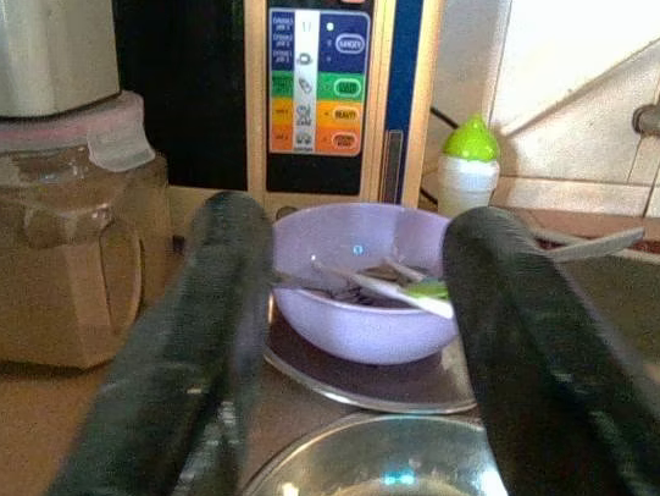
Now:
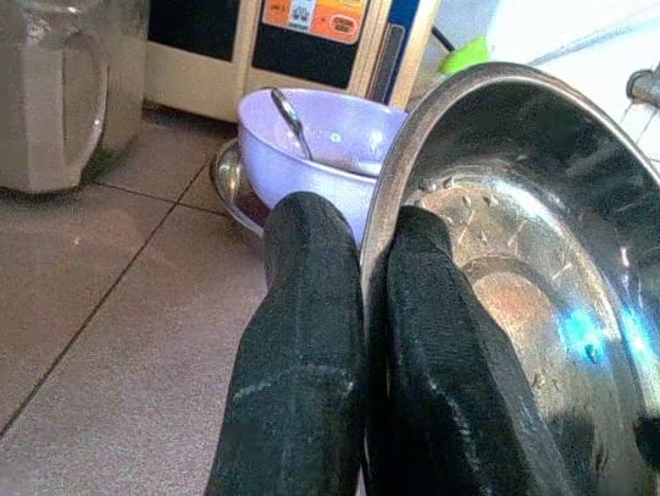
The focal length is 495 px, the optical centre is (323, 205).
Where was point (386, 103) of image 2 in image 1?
[398, 201]
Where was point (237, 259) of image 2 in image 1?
[283, 396]
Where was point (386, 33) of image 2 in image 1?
[385, 140]
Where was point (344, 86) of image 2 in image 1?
[356, 192]
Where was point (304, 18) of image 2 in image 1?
[307, 142]
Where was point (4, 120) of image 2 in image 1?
[56, 310]
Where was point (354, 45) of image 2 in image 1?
[358, 156]
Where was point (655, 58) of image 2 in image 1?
[654, 93]
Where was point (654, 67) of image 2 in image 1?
[655, 102]
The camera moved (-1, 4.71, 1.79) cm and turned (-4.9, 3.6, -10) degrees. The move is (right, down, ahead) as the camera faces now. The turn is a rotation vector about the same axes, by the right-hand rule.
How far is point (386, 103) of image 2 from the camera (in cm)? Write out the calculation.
In image 1: (398, 201)
Lens distortion: small
Without the rotation = (398, 201) rotated by (4.9, -3.6, 10) degrees = (370, 169)
Parallax in y = 169 - 103 = 66 px
Pixels from centre = 169 - 205 = -36 px
Depth = (focal length * move down - pixels from centre * move ahead) / parallax = (495 * 4.71 - (-36) * 1.79) / 66 = (2331.45 - (-64.44)) / 66 = 2395.89 / 66 = 36.3 cm
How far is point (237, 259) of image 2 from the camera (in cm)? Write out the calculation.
In image 1: (283, 396)
Lens distortion: small
Without the rotation = (283, 396) rotated by (4.9, -3.6, 10) degrees = (225, 338)
Parallax in y = 338 - 259 = 79 px
Pixels from centre = 338 - 205 = 133 px
Depth = (focal length * move down - pixels from centre * move ahead) / parallax = (495 * 4.71 - 133 * 1.79) / 79 = (2331.45 - 238.07) / 79 = 2093.38 / 79 = 26.5 cm
